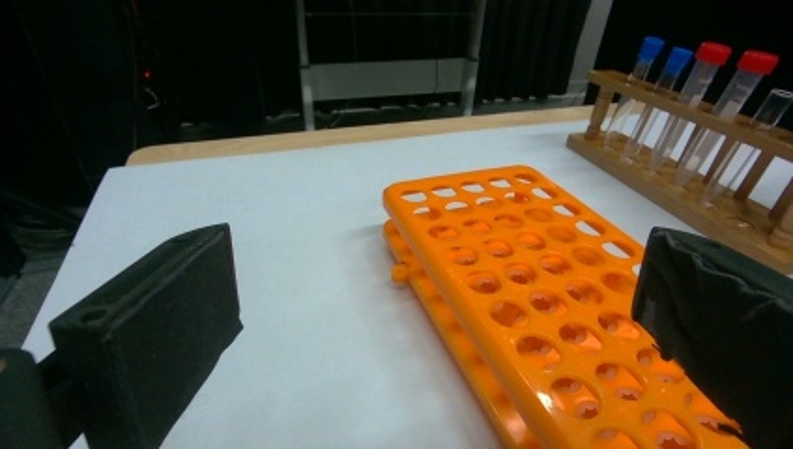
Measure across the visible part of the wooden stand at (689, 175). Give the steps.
Physical size ~ 8.6 cm
Edge pixels: (676, 215), (711, 115)
Size in pixels = sqrt((711 - 676)**2 + (215 - 115)**2) = 106 px
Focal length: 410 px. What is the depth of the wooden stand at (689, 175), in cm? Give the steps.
Distance from the camera = focal length * physical size / size in pixels = 410 * 8.6 / 106 = 33.3 cm
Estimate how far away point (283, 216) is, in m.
0.33
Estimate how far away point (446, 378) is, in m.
0.21
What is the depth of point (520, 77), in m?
2.51
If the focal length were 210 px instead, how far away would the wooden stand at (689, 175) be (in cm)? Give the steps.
Distance from the camera = focal length * physical size / size in pixels = 210 * 8.6 / 106 = 17.0 cm
